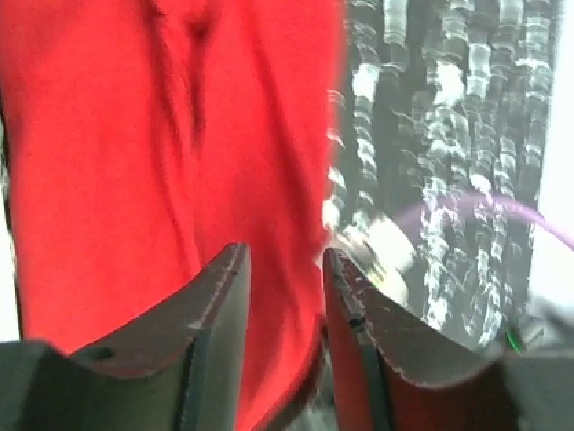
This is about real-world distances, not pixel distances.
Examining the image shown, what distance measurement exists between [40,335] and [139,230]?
79 millimetres

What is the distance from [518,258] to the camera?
28.69 inches

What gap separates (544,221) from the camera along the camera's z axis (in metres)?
0.763

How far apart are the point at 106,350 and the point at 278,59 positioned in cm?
31.3

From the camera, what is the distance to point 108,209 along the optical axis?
30.5cm

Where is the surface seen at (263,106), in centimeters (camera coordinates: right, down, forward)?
(-1.6, -7.4, 36.3)

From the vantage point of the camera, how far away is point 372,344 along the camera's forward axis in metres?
0.080

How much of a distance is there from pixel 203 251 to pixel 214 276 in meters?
0.253

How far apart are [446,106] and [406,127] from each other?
0.217 ft

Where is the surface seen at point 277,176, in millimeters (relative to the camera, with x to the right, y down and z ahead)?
(-7, -28, 388)

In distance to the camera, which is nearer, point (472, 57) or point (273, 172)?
point (273, 172)

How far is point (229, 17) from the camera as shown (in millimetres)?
326

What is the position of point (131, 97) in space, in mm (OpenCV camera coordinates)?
(-87, -66, 297)

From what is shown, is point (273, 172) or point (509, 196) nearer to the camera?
point (273, 172)

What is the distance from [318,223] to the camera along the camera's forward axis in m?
0.426

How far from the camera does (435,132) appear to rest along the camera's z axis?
0.525 m

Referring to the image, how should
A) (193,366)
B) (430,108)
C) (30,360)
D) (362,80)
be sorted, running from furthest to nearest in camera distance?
(430,108) → (362,80) → (193,366) → (30,360)

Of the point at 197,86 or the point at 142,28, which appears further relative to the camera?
the point at 197,86

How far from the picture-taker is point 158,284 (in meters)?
0.345

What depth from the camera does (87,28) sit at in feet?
0.897

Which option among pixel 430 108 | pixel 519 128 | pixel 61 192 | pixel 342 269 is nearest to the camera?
pixel 342 269

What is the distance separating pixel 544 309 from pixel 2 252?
78.1 cm

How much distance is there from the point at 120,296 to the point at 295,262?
0.463ft
